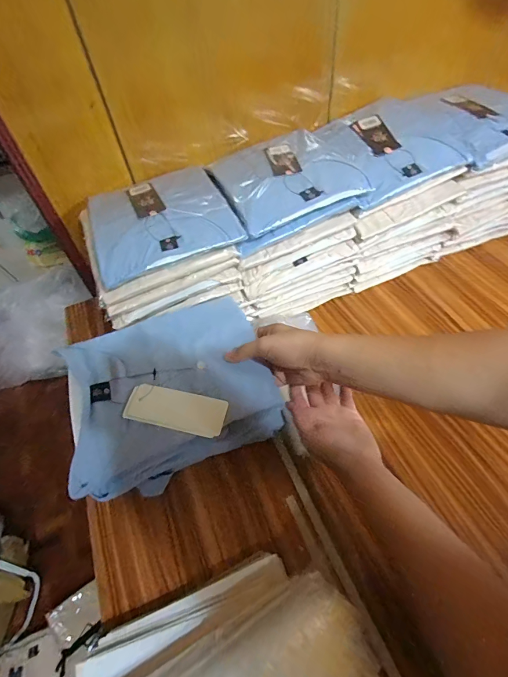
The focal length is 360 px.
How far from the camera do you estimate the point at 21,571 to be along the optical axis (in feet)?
3.433

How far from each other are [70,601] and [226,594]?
95.4 cm

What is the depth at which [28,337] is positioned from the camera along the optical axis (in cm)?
154.8

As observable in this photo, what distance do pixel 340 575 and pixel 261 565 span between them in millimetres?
102

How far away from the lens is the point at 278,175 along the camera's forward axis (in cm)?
57.2

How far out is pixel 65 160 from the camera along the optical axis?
587mm

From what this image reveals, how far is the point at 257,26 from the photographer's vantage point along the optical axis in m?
0.615

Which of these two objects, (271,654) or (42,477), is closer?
(271,654)

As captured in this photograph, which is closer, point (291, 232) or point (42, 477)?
point (291, 232)

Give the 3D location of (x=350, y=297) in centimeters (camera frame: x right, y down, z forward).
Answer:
(19.7, -8.3, 72.3)

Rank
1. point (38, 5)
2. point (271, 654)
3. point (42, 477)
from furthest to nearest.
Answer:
point (42, 477), point (38, 5), point (271, 654)

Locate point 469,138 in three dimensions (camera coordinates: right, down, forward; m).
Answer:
(0.377, -0.351, 0.622)

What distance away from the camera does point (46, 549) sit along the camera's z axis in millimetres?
1191

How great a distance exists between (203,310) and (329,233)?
0.249 m

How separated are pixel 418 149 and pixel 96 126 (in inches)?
20.95

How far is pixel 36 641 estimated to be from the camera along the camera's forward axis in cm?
100.6

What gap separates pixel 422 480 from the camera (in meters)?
0.502

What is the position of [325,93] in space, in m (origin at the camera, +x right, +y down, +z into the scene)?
(0.138, -0.473, 0.686)

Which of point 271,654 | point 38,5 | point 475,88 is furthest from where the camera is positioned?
point 475,88

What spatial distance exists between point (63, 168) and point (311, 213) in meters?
0.419

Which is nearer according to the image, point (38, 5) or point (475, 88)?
point (38, 5)

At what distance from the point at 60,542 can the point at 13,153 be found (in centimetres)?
125.1

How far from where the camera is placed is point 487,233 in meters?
0.772
